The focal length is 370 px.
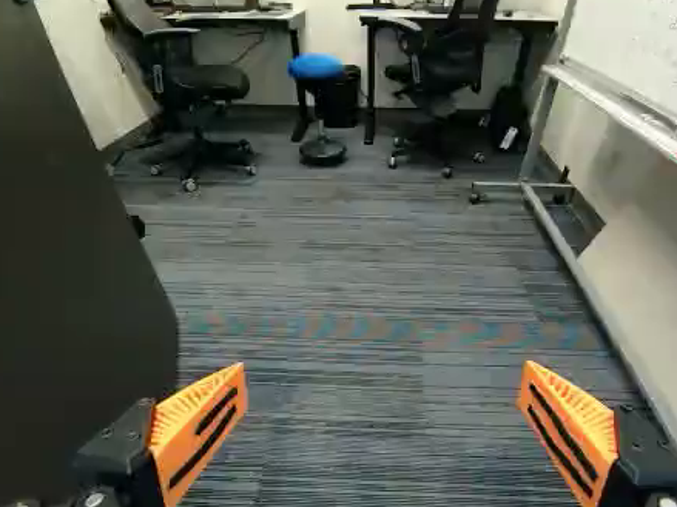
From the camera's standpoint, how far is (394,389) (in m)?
1.121

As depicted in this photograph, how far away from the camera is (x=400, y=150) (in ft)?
8.240

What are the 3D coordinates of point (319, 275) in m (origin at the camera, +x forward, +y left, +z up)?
(1.601, 0.078, -0.096)

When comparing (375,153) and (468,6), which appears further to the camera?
(375,153)

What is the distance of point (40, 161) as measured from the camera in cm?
73.4

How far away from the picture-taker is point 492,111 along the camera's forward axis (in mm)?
2877

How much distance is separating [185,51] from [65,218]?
1.986 metres

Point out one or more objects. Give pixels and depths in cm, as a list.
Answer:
- blue-topped stool (318,67): 218.8 cm
- dark door (8,228): 59.2 cm

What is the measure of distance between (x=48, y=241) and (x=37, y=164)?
0.143 metres

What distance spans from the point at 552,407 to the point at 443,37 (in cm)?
225.0

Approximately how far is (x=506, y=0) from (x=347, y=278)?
2.509 meters

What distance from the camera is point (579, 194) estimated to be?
190.2 cm

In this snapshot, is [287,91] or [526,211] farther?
[287,91]

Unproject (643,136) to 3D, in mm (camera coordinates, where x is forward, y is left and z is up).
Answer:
(960, -834, 323)

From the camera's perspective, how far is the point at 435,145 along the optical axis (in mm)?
2593

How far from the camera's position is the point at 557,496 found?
833mm

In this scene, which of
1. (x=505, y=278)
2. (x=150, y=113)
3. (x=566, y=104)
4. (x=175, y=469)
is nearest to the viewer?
(x=175, y=469)

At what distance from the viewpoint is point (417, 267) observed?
160.8 cm
